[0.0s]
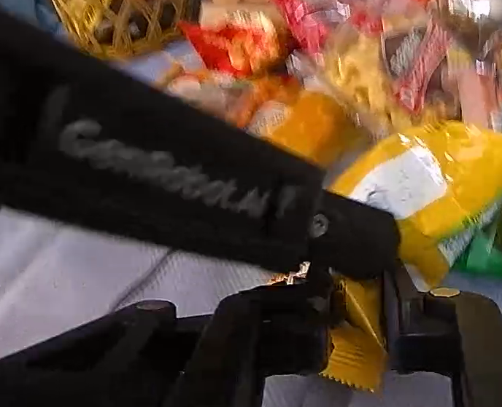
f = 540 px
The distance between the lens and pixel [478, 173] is 0.146 metres.
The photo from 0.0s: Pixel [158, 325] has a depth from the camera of 0.089 metres.
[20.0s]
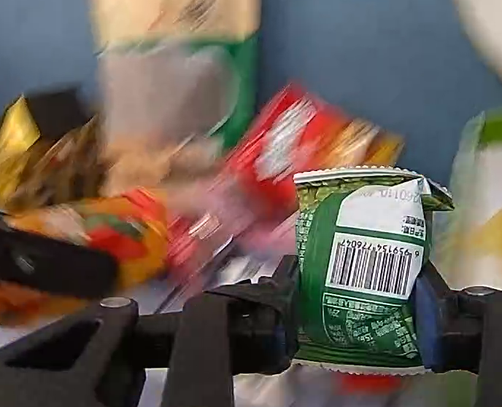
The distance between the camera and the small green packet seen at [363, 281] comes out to 0.126 metres.
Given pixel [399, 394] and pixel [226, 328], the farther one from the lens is pixel [399, 394].
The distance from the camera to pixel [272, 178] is 0.392 metres.
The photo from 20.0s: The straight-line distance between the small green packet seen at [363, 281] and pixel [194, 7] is 0.332 metres.
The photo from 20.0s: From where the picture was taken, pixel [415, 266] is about 0.122 metres away.
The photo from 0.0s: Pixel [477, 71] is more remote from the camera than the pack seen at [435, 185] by 0.079 metres.
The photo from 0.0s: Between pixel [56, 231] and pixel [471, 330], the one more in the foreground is pixel [471, 330].
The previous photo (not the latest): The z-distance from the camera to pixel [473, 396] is 0.063 metres.
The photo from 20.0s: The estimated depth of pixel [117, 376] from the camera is 0.079 metres.
